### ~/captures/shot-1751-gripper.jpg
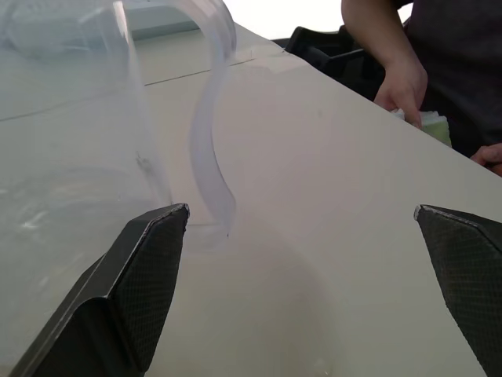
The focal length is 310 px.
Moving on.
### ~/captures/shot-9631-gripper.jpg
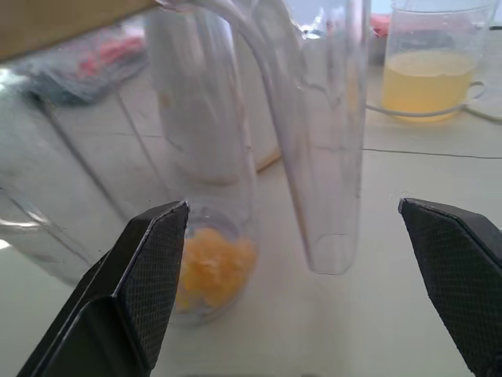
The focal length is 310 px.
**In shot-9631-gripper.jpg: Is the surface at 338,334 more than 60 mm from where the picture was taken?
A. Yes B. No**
A. Yes

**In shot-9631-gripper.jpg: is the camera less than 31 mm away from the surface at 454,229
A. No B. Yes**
A. No

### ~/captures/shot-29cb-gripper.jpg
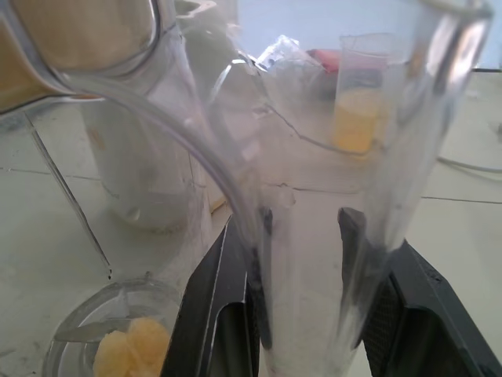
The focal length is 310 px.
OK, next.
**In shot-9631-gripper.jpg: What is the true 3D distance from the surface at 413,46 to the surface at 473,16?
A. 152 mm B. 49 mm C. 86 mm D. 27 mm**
B. 49 mm

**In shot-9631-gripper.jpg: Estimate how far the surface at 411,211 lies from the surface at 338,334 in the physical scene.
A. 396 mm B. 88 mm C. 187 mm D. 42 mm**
B. 88 mm

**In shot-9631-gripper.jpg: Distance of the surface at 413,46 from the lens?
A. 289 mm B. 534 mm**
A. 289 mm

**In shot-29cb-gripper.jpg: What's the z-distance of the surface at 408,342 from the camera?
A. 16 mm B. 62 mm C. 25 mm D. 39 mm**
B. 62 mm

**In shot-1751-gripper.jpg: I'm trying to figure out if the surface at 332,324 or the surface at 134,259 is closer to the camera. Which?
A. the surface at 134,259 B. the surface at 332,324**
A. the surface at 134,259

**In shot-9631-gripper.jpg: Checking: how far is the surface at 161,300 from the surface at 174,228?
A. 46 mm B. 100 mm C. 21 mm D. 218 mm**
C. 21 mm

